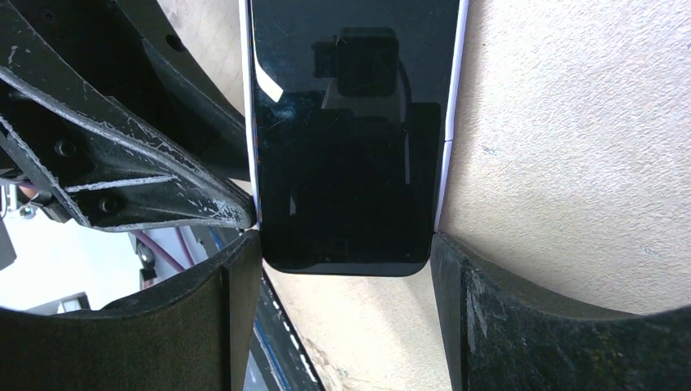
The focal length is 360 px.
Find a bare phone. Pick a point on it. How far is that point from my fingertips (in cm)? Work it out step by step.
Where the fingertips would meet: at (348, 237), depth ≈ 15.0 cm
Bare phone: at (351, 61), depth ≈ 12.0 cm
Ahead = object depth - fingertip depth = 12.0 - 15.0 = -3.0 cm
Right of the fingertips ≈ 0.1 cm
Down from the fingertips ≈ -6.3 cm
Distance = √(ahead² + right² + down²) = √((-3.0)² + 0.1² + (-6.3)²) = 7.0 cm
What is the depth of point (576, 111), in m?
0.104
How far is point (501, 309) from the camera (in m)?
0.078
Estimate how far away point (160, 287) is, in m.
0.087
